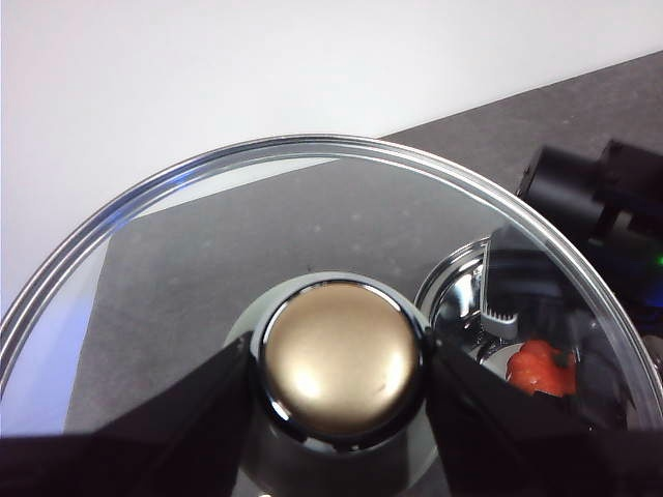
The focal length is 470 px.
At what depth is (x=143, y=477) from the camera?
0.069m

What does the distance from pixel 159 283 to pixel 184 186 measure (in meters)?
0.602

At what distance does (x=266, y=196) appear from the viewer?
0.842 m

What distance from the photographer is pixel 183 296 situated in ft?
2.301

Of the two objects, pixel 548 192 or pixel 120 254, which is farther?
pixel 120 254

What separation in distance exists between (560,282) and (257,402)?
136mm

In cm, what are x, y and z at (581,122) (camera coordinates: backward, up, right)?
(-79.7, 21.4, 40.8)

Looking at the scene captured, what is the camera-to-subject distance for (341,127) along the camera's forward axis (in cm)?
85.5

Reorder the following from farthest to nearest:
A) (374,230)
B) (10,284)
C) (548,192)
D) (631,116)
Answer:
1. (10,284)
2. (631,116)
3. (374,230)
4. (548,192)

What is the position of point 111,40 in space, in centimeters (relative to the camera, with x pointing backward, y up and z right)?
(-67.9, 30.0, -32.7)

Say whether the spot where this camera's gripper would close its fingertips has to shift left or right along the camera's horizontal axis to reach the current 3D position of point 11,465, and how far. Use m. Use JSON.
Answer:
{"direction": "left", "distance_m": 0.037}

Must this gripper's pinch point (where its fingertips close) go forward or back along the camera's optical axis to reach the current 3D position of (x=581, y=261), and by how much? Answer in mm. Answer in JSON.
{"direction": "forward", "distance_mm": 44}

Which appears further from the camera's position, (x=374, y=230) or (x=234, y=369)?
(x=374, y=230)

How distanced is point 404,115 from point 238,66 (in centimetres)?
30.8

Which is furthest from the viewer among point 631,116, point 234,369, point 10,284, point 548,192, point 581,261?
point 10,284

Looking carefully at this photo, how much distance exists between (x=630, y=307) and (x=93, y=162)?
796mm

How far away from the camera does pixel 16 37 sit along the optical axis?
0.647m

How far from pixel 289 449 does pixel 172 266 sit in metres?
0.698

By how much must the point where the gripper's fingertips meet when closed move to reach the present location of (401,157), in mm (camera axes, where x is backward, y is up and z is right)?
(-63, 65, 26)

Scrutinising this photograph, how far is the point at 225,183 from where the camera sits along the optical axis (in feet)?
2.928

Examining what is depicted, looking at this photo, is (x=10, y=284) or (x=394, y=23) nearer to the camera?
(x=394, y=23)

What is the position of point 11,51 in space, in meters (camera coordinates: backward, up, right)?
(-0.657, 0.278, -0.459)

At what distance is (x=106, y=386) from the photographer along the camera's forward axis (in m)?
0.612

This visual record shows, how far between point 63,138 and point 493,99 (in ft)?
2.465

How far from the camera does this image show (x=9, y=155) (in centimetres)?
75.1

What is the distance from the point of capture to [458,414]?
9.9 cm

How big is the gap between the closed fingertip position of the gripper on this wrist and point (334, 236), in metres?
0.595
